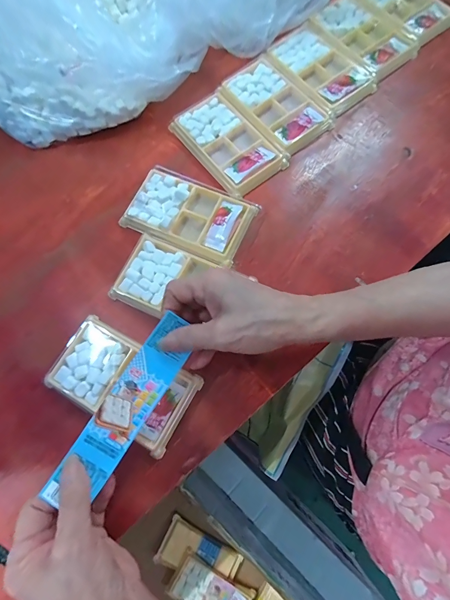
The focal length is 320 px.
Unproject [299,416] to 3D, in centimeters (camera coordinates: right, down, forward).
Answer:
(10.1, 15.7, 42.8)

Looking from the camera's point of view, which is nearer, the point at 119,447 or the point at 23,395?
the point at 119,447

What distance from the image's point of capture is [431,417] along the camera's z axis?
1.053 ft

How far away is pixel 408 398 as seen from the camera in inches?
13.76

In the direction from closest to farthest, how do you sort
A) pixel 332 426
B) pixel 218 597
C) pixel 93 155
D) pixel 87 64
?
pixel 87 64, pixel 93 155, pixel 332 426, pixel 218 597

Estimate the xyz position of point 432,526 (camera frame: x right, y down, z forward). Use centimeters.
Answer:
(15.8, 17.3, 24.1)

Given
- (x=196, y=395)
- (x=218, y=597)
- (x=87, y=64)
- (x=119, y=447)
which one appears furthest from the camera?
(x=218, y=597)

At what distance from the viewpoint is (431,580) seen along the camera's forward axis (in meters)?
0.229

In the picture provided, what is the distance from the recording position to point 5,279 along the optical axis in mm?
361

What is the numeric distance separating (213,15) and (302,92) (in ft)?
0.469

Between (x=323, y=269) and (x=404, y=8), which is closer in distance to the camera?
(x=323, y=269)

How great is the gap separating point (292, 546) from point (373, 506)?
1.389 ft

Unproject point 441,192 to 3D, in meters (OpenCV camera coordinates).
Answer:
(0.245, -0.122, 0.358)

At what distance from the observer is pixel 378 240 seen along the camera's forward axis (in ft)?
1.127

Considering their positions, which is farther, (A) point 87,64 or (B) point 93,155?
(B) point 93,155

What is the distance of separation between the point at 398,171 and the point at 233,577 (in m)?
0.689

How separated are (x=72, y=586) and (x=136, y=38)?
487 millimetres

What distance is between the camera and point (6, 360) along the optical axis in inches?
13.23

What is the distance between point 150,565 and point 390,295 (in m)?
0.623

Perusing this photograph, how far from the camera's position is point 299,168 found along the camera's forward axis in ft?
1.230

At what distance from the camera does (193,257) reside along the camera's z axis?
33.7 centimetres

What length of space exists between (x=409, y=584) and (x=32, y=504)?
284mm

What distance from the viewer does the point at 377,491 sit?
0.977 feet
